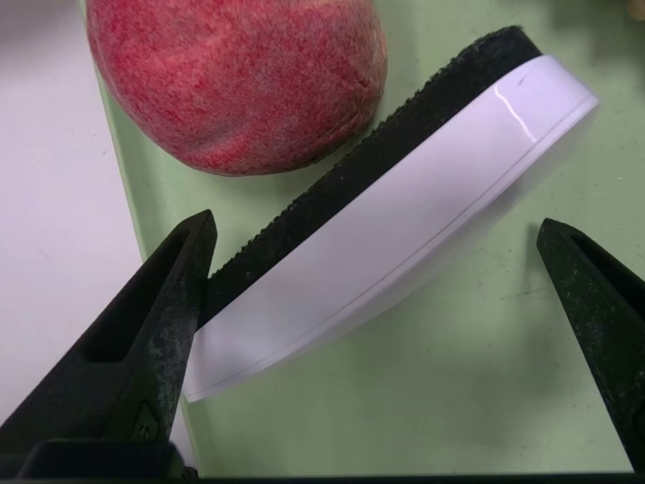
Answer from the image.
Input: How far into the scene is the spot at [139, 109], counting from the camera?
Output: Somewhere near 3.7 in.
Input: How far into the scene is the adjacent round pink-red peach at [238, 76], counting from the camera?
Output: Somewhere near 3.3 in.
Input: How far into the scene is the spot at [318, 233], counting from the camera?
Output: Somewhere near 3.8 in.
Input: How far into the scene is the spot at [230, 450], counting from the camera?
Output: Somewhere near 8.3 in.
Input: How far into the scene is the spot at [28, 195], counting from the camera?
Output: Somewhere near 8.5 in.
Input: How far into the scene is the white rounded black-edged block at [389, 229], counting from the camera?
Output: Somewhere near 3.4 in.
